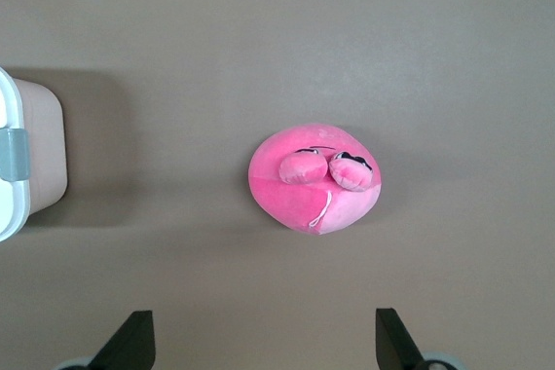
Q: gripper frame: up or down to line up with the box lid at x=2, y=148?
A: up
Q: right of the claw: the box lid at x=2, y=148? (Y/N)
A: N
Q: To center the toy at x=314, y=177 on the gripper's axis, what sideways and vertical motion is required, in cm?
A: 4.1 cm right and 3.0 cm up
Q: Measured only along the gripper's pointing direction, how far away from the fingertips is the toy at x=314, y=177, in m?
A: around 0.266 m
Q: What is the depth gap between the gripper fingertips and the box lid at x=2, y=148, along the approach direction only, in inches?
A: around 11.6 in
